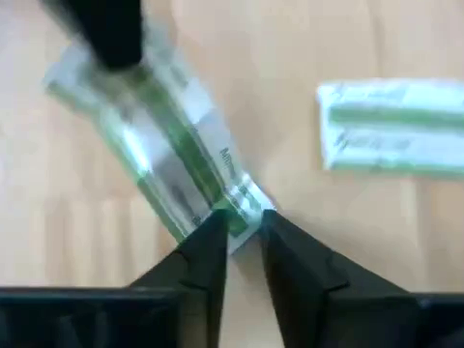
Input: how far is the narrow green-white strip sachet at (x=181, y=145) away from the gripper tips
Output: 3.9 cm.
